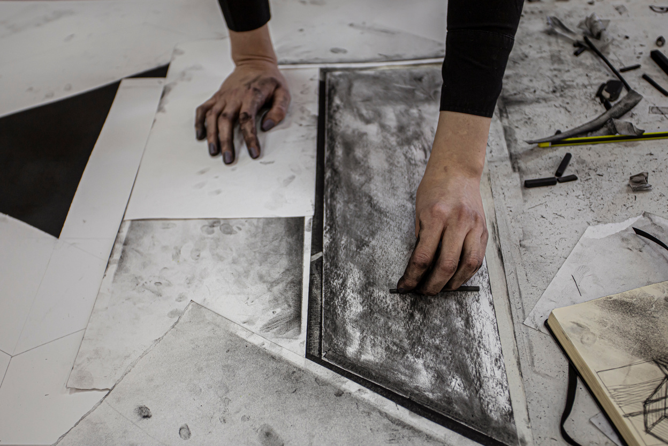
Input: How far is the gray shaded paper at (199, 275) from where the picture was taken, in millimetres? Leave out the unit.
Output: 499
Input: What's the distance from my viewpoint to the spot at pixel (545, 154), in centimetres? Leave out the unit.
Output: 56.7
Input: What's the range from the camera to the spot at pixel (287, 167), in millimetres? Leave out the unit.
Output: 579
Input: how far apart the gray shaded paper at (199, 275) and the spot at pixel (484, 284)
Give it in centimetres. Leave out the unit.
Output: 30.1
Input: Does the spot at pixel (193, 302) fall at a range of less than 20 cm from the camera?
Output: No
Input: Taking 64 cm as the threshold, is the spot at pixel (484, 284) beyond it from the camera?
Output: No
